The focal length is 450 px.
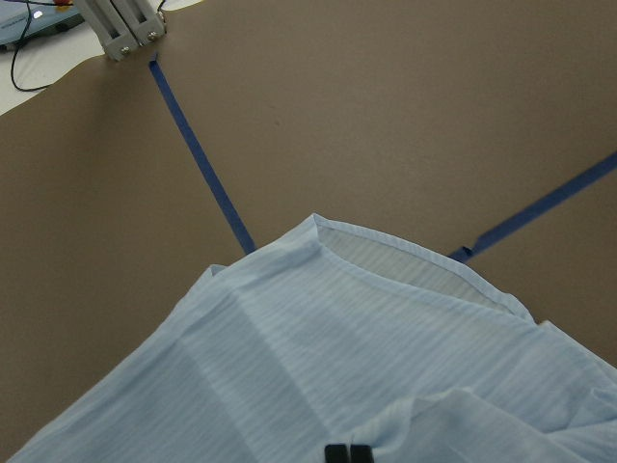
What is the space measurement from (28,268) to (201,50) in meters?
0.266

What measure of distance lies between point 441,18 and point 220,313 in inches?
12.77

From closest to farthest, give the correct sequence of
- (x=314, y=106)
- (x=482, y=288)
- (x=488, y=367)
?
(x=488, y=367) → (x=482, y=288) → (x=314, y=106)

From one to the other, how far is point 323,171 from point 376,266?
9.7 cm

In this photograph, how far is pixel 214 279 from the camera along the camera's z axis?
0.324 m

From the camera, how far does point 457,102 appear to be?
1.180 feet

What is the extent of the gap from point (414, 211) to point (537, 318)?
10.6 cm

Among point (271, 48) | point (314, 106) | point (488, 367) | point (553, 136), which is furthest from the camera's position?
point (271, 48)

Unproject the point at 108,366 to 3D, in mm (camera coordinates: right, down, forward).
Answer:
(-146, 98, 323)

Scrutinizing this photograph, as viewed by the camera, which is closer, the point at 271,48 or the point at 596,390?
the point at 596,390

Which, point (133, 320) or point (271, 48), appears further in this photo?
point (271, 48)

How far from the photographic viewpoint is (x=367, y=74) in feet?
1.299

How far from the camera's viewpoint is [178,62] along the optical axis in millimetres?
461

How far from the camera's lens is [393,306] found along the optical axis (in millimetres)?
286

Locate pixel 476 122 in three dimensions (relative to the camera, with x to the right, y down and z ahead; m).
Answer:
(0.130, -0.084, 0.347)

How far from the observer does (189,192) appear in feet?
1.242

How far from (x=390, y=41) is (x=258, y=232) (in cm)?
21.7

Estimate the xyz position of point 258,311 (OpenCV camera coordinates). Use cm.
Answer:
(-3.5, 5.6, 30.7)

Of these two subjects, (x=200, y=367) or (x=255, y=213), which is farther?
(x=255, y=213)

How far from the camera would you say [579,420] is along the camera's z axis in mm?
227

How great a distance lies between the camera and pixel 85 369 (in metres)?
0.325

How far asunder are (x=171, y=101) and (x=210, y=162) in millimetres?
95

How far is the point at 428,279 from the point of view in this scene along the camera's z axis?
29.0 cm
